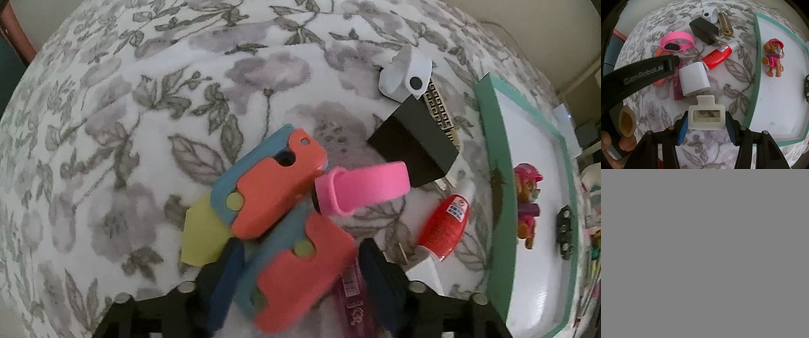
**Question:** From the camera, how far is the black plug adapter located at 703,29? Answer in a sentence.
**Answer:** The camera sees the black plug adapter located at 703,29 at a depth of 10.4 cm.

**Question:** Let me know the depth of the white plastic block located at 694,78. Answer in a sentence.
**Answer:** From where the picture was taken, the white plastic block located at 694,78 is about 11.1 cm away.

**Question:** I'd like the distance from the camera to the shallow green-rimmed white tray located at 774,97. Answer in a sentence.
**Answer:** The camera's distance to the shallow green-rimmed white tray located at 774,97 comes out to 10.6 cm.

**Question:** Taking 6 cm as the threshold, is the spot at 724,81 beyond it from the camera? True or false?
**Answer:** True.

**Question:** What distance separates the spot at 732,102 from the white plastic block located at 694,78? Answer in a sentence.
**Answer:** The white plastic block located at 694,78 lies at a distance from the spot at 732,102 of about 6.9 cm.

**Question:** Is the spot at 658,102 nearer to the point the photo was taken from than the spot at 752,76? True or false?
**Answer:** False.

